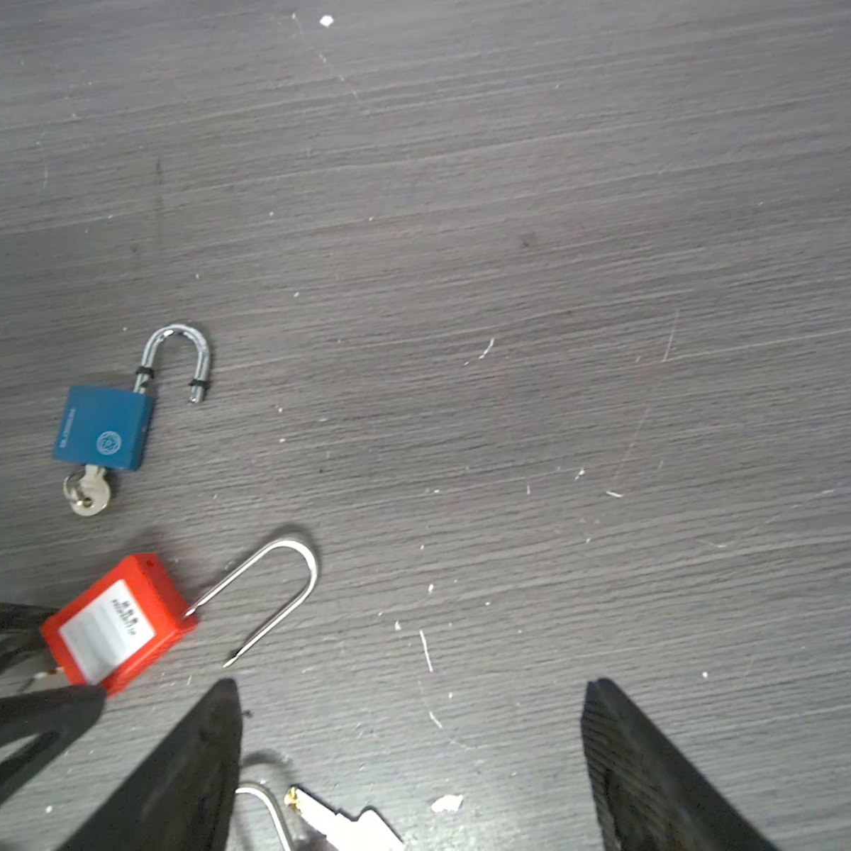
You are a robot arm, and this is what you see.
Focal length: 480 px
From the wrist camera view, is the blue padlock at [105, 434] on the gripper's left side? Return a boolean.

True

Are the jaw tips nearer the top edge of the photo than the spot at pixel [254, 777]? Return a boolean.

True.

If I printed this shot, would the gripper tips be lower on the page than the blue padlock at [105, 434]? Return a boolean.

True.

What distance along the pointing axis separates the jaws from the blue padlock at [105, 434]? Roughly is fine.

In the gripper's forward direction, the gap from the tips to the blue padlock at [105, 434] measures 136 mm.

